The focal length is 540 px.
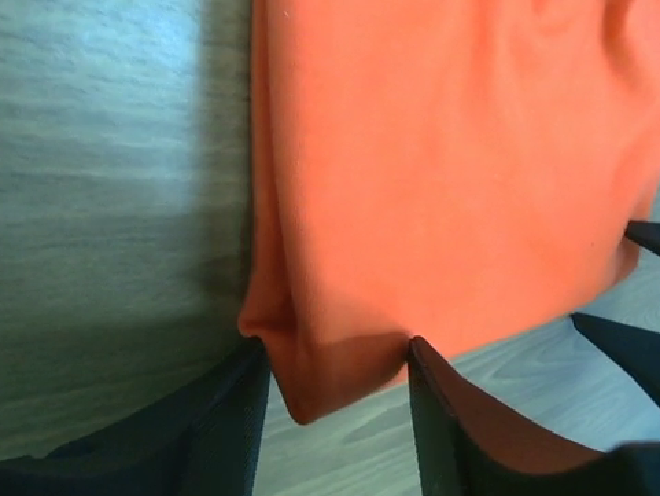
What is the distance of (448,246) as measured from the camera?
172 millimetres

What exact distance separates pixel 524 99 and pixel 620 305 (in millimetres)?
238

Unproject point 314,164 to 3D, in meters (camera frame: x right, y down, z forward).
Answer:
(-0.003, -0.020, 0.129)

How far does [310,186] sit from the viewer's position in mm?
130

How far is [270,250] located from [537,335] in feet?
0.630

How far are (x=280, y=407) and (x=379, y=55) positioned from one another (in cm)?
10.5

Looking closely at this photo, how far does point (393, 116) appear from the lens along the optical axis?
14.3 cm

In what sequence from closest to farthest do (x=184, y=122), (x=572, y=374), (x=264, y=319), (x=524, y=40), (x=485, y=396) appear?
(x=485, y=396), (x=184, y=122), (x=264, y=319), (x=524, y=40), (x=572, y=374)

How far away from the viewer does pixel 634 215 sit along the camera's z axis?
0.860 feet

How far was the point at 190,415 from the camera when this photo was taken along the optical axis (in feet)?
0.294

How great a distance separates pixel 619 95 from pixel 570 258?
70 millimetres

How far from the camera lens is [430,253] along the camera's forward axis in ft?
0.545

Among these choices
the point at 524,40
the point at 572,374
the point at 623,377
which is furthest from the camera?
the point at 623,377

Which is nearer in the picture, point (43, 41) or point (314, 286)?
point (43, 41)

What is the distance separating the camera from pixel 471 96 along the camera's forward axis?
0.162 m

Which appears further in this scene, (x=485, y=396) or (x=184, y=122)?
(x=184, y=122)

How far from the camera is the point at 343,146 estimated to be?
0.439 ft

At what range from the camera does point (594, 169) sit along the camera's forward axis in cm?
22.2

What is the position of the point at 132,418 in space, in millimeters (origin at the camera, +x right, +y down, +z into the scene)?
(-33, 29, 90)

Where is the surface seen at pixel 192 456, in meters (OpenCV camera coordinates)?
(-0.022, 0.033, 0.084)

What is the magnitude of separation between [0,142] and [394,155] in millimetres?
90

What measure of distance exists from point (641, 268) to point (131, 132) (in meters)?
0.359
